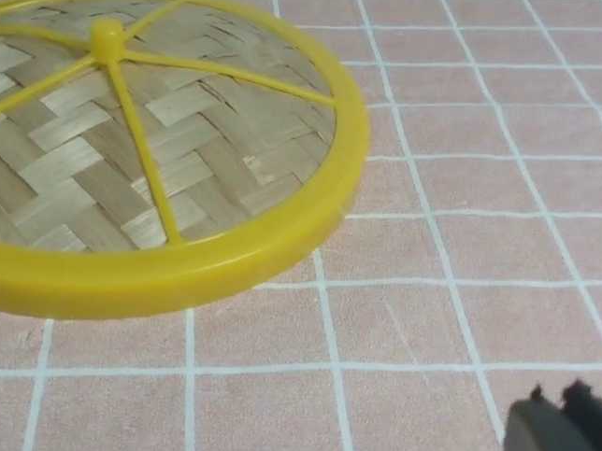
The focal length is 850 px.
How far into the scene is the spot at (295, 216), counting from the camera?
A. 12 inches B. 56 inches C. 26 inches
A
Of the spot at (241, 9) and the spot at (232, 325), which has the smaller depth?
A. the spot at (241, 9) B. the spot at (232, 325)
B
The spot at (164, 106) closer than the spot at (256, 335)?
A. Yes B. No
B
please estimate depth for the spot at (121, 290)
A. 18 inches B. 11 inches
B
If I'm looking through this camera, how far away is the spot at (295, 320)?
A. 18 inches B. 12 inches C. 27 inches D. 8 inches
B
